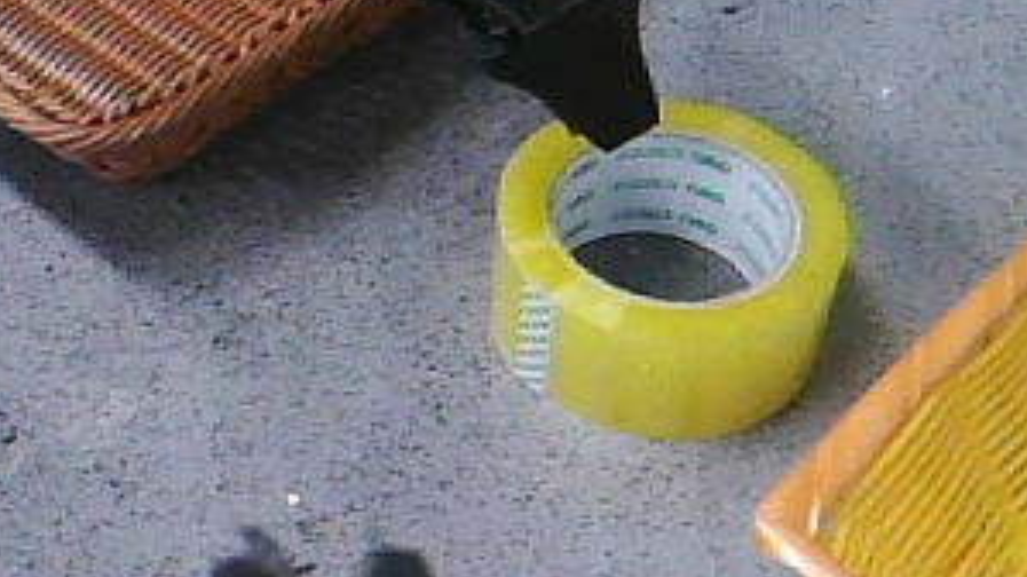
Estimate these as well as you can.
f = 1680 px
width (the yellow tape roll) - 0.104 meters
